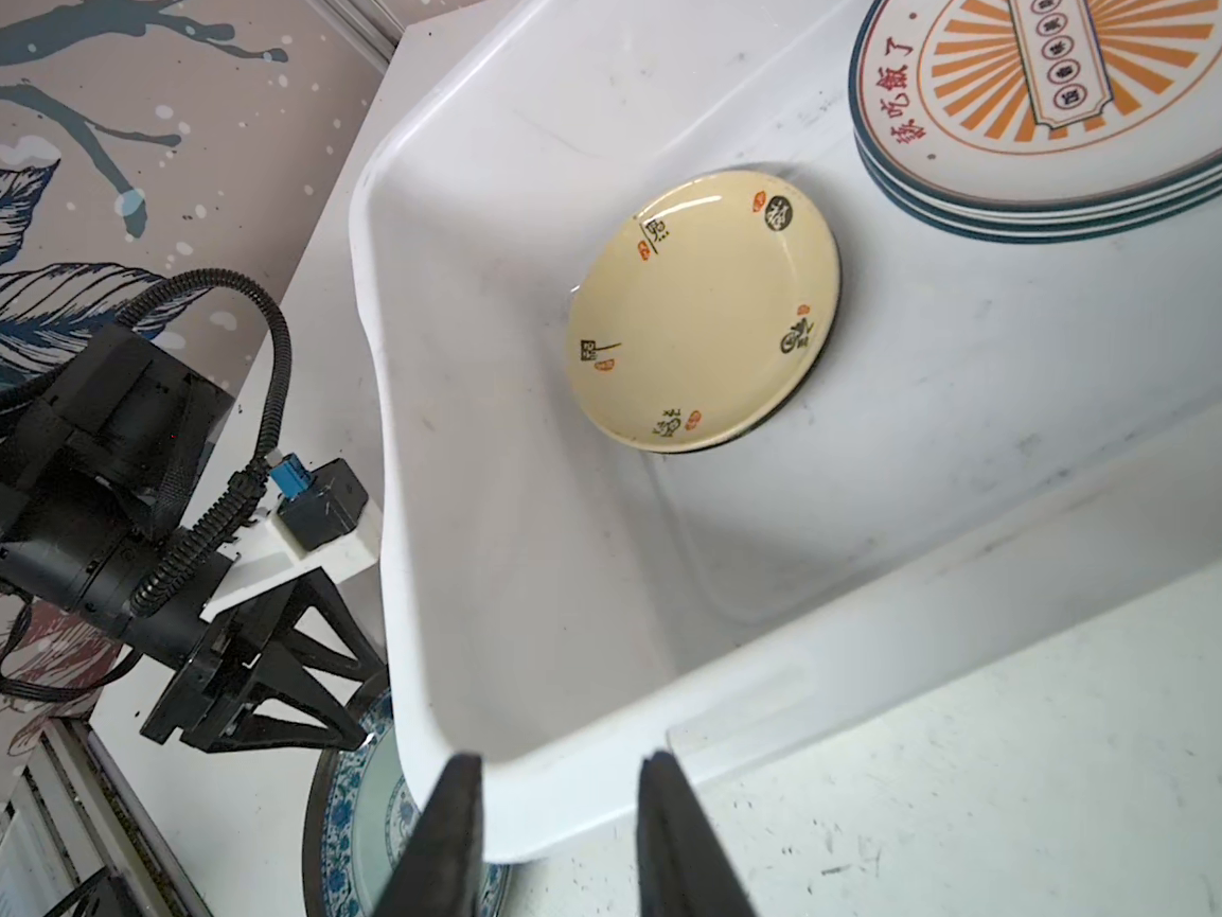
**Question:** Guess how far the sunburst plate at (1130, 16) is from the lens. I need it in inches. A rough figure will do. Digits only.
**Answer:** 11

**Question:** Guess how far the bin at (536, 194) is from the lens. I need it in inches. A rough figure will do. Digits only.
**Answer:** 16

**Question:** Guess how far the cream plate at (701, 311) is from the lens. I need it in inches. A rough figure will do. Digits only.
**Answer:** 15

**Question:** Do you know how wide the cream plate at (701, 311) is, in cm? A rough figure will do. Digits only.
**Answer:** 15

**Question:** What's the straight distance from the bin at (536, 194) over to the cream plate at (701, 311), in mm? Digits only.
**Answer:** 111

